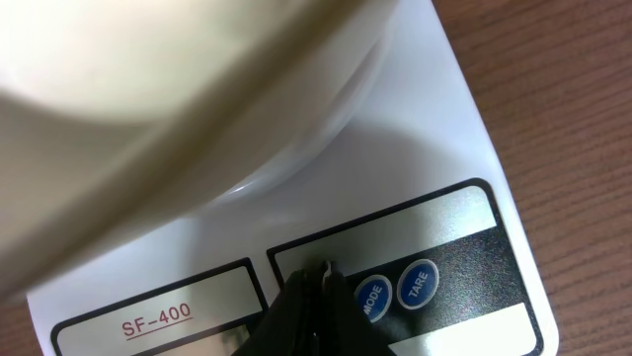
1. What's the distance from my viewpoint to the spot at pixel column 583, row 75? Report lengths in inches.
It's roughly 4.4 inches from the lens.
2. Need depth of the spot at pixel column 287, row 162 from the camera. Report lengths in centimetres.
9.3 centimetres or so.
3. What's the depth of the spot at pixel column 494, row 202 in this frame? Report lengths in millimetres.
I'd estimate 92 millimetres.
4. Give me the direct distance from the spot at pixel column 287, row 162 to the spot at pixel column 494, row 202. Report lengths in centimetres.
Approximately 6.1 centimetres.
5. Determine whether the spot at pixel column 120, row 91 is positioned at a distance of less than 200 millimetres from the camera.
Yes.
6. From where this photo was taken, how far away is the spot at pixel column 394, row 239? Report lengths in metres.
That's 0.094 metres.
